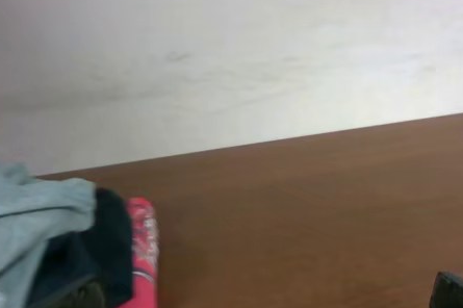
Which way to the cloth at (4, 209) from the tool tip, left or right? left
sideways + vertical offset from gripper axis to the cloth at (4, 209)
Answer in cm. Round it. 20 cm to the left, 7 cm down
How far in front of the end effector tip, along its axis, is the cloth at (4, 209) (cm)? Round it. 15 cm
